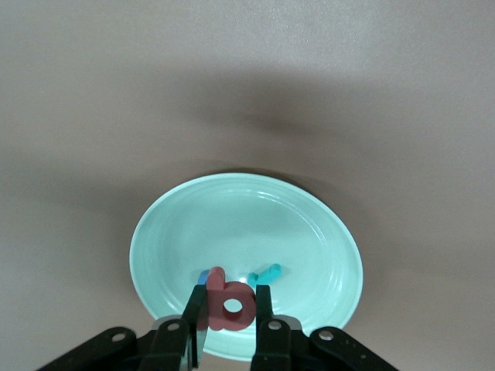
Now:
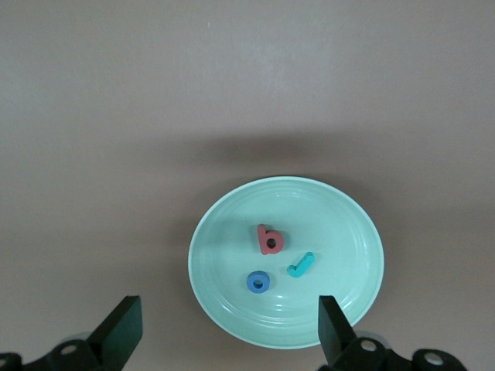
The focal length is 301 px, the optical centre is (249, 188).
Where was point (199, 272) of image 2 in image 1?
[142, 259]
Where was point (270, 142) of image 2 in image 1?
[260, 126]
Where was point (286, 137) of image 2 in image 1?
[282, 125]
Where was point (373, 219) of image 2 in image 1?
[360, 246]
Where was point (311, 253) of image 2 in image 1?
[278, 267]
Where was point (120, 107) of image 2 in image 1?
[71, 30]
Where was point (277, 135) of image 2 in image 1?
[271, 119]
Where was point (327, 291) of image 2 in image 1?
[286, 309]
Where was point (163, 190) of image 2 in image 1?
[116, 153]
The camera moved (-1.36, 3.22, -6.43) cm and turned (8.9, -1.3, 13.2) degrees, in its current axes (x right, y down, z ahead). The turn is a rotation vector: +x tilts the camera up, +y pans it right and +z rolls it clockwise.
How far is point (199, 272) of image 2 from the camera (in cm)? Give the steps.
Match in image 1: (142, 259)
Lens distortion: small
Without the rotation = (142, 259) rotated by (-8.9, 1.3, -13.2) degrees = (169, 333)
Disparity in y = 333 - 272 = 61 px
Pixels from centre = 333 - 188 = 145 px
Depth = (focal length × move down - pixels from centre × move ahead) / disparity = (301 × 3.22 - 145 × (-6.43)) / 61 = (969.22 - (-932.35)) / 61 = 1901.57 / 61 = 31.2 cm
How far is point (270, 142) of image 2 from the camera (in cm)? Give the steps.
Match in image 1: (260, 126)
Lens distortion: small
Without the rotation = (260, 126) rotated by (-8.9, 1.3, -13.2) degrees = (258, 172)
Disparity in y = 172 - 142 = 30 px
Pixels from centre = 172 - 188 = -16 px
Depth = (focal length × move down - pixels from centre × move ahead) / disparity = (301 × 3.22 - (-16) × (-6.43)) / 30 = (969.22 - 102.88) / 30 = 866.34 / 30 = 28.9 cm
